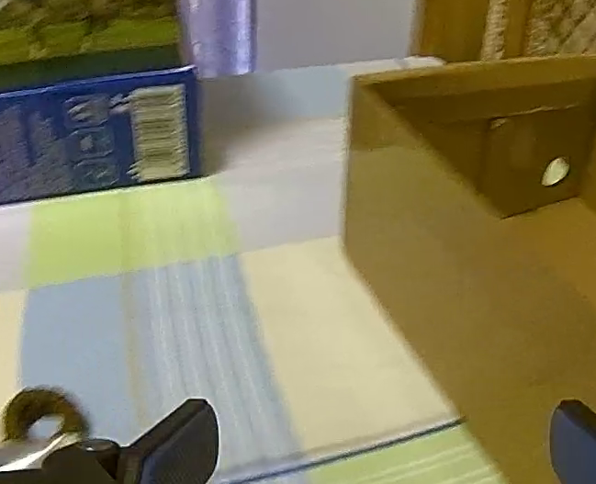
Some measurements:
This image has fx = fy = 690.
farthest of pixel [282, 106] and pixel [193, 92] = pixel [282, 106]
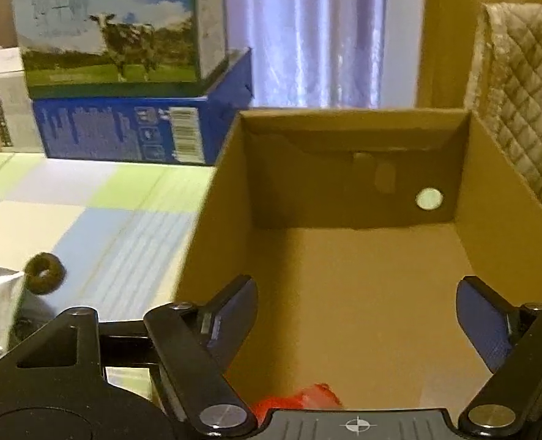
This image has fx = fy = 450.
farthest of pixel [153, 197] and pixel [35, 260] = pixel [153, 197]
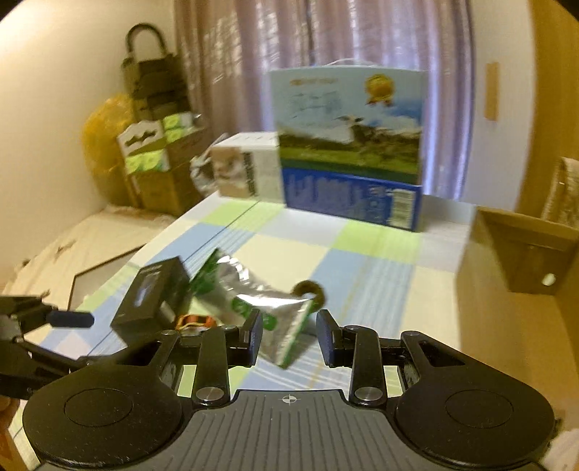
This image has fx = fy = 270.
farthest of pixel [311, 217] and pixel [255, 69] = pixel [255, 69]
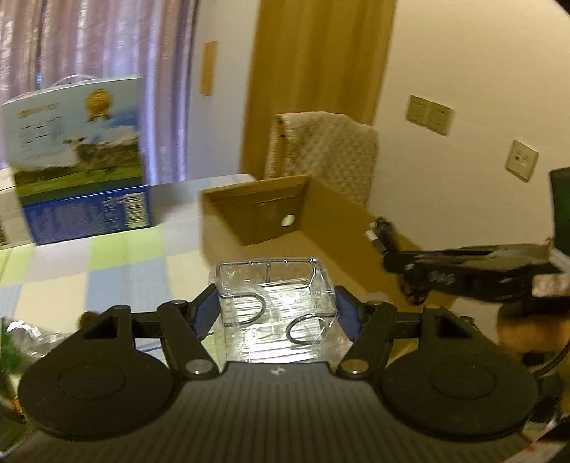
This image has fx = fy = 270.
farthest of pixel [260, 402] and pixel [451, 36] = pixel [451, 36]
